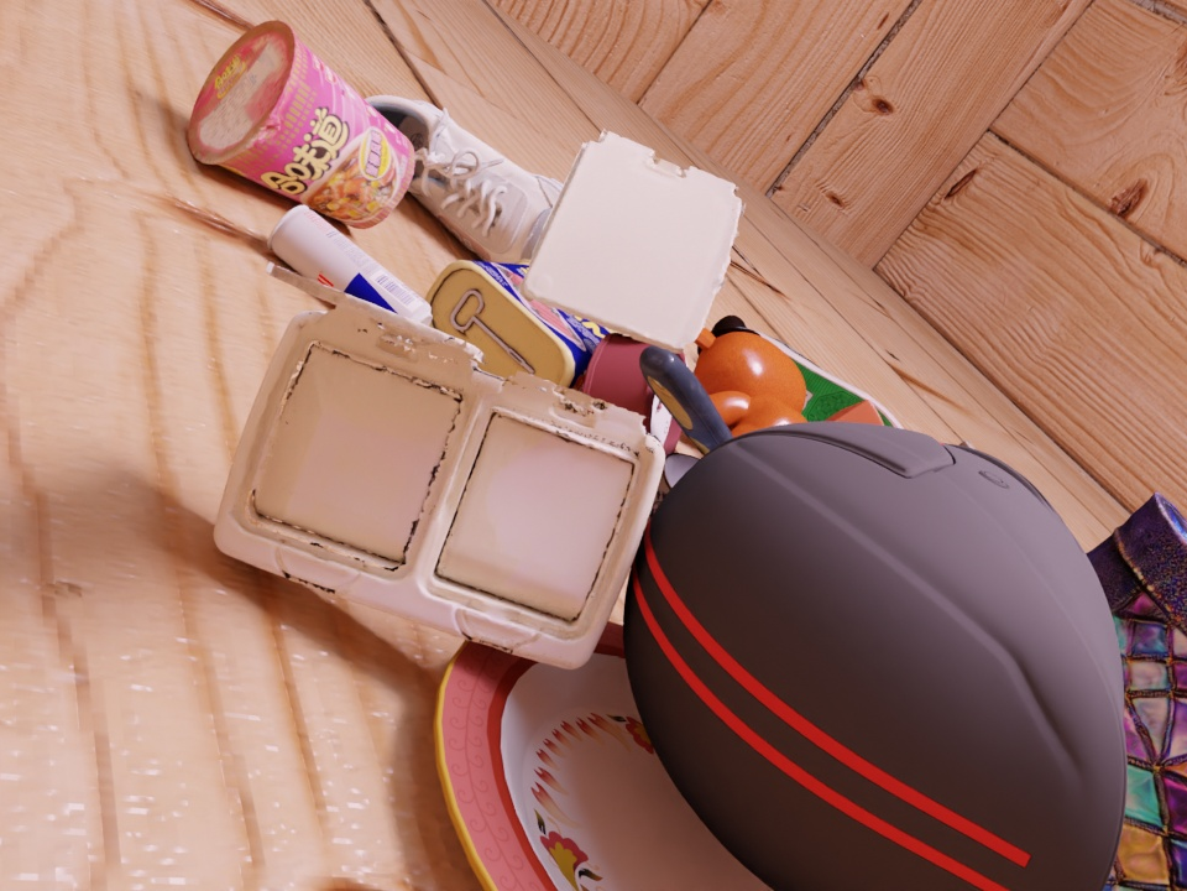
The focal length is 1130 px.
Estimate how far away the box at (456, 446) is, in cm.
37.4
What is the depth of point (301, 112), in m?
0.67
